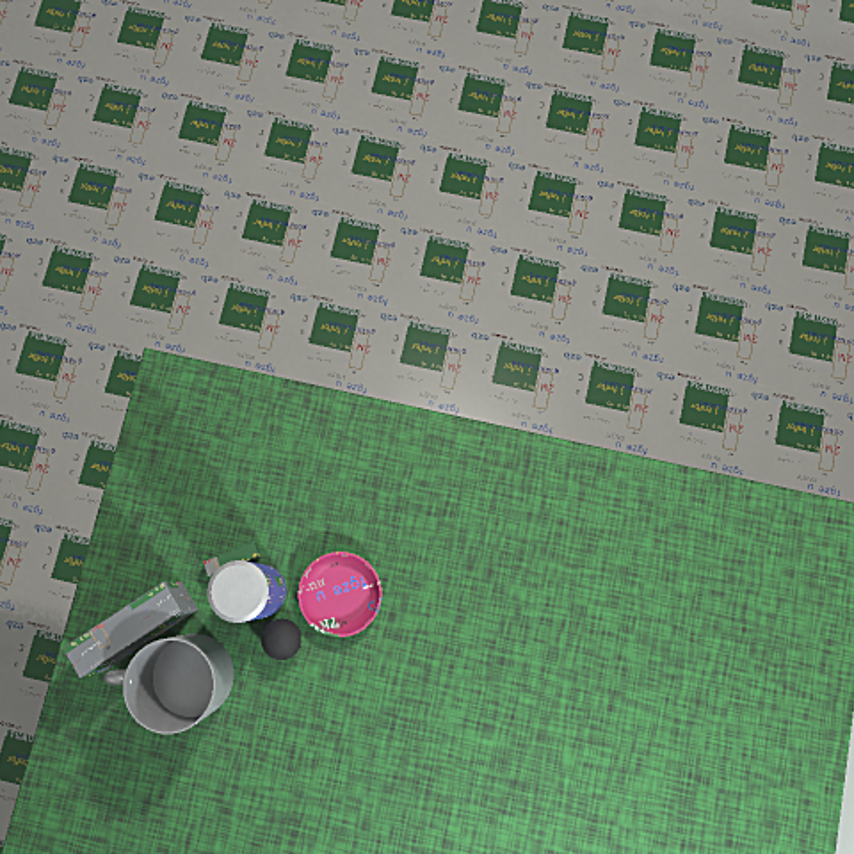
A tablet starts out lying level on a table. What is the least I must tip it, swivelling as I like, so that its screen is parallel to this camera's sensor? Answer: Approx. 11°.
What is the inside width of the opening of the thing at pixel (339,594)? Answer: Approx. 8 centimeters.
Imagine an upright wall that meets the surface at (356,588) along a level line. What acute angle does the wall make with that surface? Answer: Approx. 90°.
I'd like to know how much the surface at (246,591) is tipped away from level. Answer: Approx. 0°.
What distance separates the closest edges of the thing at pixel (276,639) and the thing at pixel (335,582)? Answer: Approx. 1 centimeter.
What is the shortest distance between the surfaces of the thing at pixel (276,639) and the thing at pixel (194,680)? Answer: Approx. 4 centimeters.
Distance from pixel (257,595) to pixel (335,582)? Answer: Approx. 14 centimeters.
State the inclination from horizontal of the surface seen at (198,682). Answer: Approx. 0°.
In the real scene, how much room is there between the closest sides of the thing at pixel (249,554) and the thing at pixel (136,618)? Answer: Approx. 3 centimeters.
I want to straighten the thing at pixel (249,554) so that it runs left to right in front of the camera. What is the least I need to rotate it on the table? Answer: Approx. 22°.
